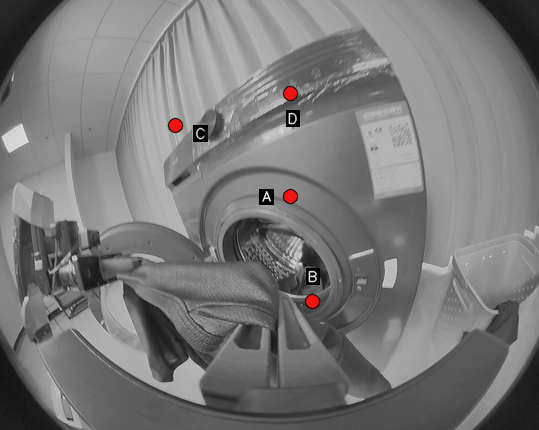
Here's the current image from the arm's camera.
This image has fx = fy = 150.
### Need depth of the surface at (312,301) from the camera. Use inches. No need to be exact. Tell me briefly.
Its depth is about 14 in.

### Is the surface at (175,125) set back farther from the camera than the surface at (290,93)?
Yes.

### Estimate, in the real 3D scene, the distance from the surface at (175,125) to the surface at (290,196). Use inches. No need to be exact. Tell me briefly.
55 in or so.

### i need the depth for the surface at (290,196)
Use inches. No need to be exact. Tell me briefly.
Roughly 9 in.

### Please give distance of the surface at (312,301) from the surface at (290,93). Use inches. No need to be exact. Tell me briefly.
Close to 18 in.

